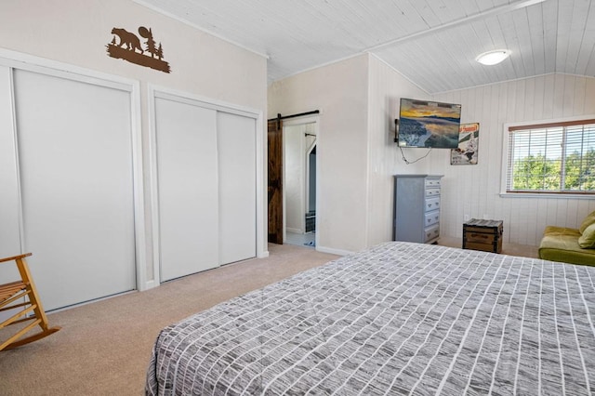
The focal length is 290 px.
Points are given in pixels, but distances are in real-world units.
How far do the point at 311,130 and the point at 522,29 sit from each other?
369 centimetres

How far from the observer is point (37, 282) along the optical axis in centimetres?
230

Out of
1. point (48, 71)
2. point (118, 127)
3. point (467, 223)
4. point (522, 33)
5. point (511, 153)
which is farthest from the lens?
point (511, 153)

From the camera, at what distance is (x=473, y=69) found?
4.34 metres

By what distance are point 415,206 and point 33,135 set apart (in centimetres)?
437

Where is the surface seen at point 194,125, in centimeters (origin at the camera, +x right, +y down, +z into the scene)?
(-113, -80, 319)

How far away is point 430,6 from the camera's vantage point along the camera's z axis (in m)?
2.80

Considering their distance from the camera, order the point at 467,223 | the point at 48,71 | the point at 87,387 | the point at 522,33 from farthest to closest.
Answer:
the point at 467,223, the point at 522,33, the point at 48,71, the point at 87,387

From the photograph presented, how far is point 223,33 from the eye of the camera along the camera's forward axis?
3303 mm

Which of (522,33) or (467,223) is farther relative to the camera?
(467,223)

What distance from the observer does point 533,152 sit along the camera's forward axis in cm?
470

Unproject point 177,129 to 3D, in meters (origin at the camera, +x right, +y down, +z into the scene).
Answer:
(-1.27, -0.72, 3.05)

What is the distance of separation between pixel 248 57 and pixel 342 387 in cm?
384

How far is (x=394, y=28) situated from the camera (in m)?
3.22

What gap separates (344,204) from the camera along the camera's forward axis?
415 cm

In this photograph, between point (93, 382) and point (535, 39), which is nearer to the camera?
point (93, 382)

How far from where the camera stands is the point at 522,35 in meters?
3.31

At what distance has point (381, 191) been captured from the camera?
168 inches

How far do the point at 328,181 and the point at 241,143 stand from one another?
1.40m

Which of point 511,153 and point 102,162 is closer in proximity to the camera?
point 102,162

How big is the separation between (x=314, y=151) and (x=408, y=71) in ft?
8.94

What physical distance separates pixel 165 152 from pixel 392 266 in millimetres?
2461

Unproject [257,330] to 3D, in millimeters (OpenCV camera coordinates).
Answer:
(-130, 436, 952)
